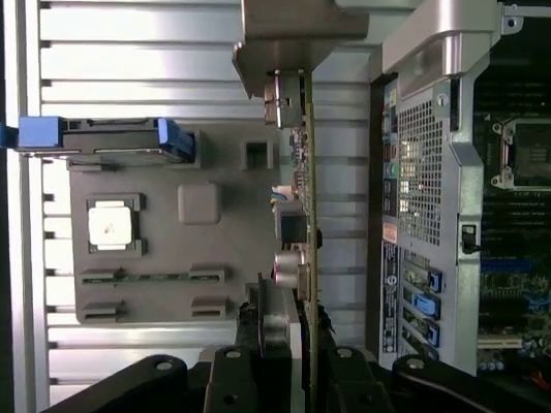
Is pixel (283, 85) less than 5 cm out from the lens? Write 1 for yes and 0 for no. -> 0
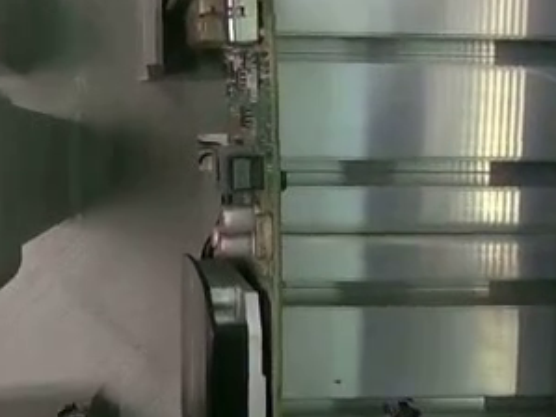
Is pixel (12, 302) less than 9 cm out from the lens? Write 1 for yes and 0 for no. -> 0
